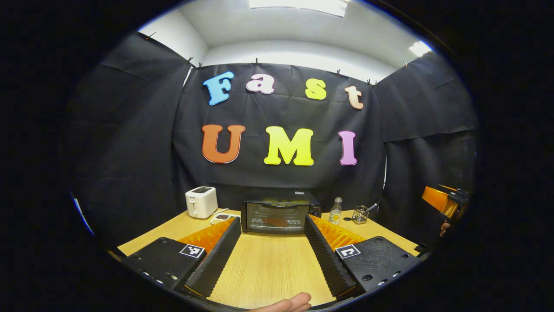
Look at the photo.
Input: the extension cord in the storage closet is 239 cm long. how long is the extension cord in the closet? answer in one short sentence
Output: the extension cord is 239 cm long.
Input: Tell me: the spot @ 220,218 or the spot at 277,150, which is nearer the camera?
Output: The spot @ 220,218
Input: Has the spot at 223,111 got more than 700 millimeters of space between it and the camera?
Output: Yes
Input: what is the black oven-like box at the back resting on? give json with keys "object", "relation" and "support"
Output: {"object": "black oven-like box", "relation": "on", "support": "wooden table"}
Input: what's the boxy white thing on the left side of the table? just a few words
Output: a white toaster
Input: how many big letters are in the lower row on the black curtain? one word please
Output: three
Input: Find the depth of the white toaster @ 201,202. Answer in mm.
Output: About 562 millimeters
